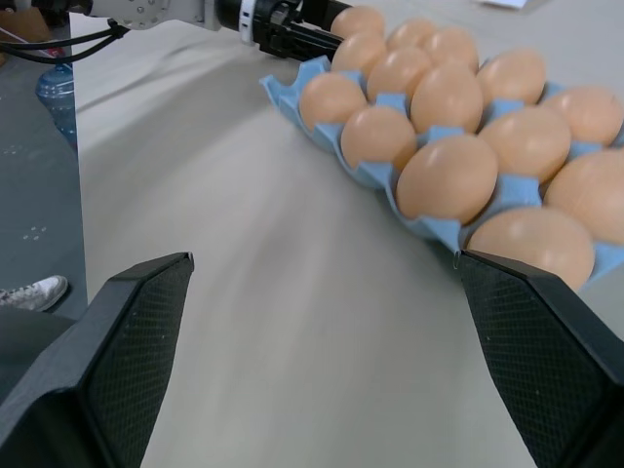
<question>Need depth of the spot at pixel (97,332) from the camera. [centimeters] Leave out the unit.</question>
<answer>6.1</answer>
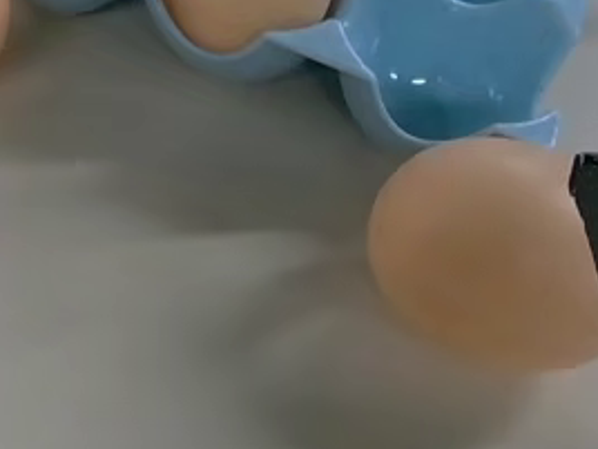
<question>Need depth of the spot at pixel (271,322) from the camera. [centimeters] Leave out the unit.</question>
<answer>16.4</answer>
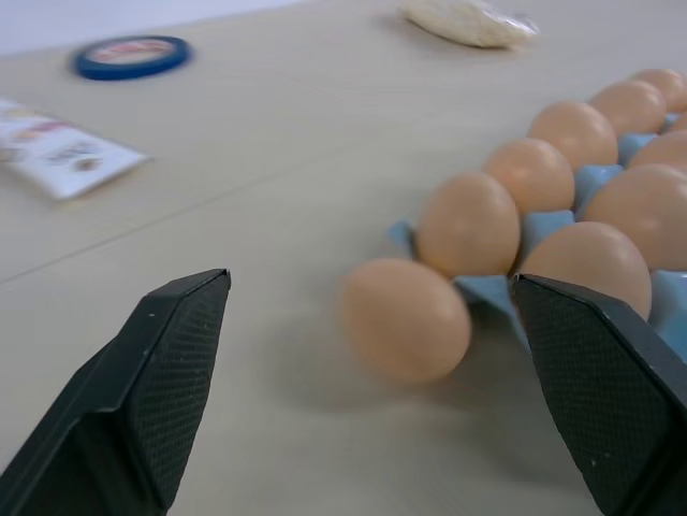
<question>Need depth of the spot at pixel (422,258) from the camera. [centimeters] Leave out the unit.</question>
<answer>16.6</answer>
